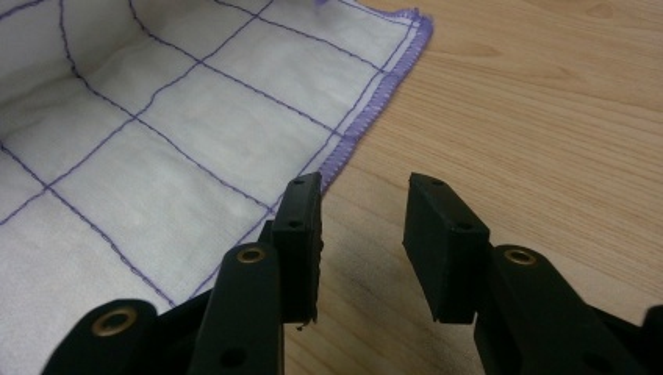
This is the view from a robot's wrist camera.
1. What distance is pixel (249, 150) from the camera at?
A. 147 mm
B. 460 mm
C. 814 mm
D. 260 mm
A
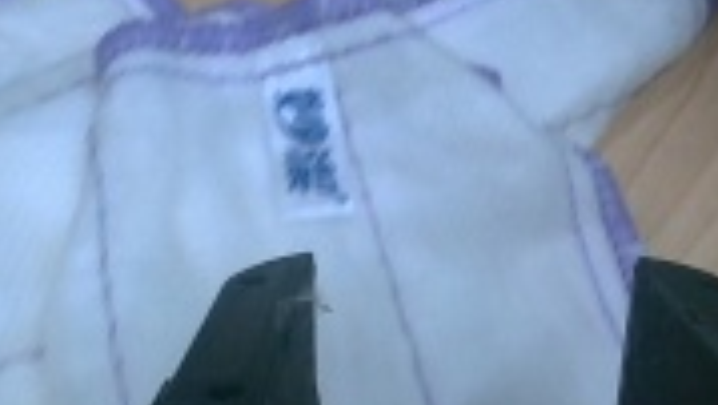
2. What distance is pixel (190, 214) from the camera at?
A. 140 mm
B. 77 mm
A
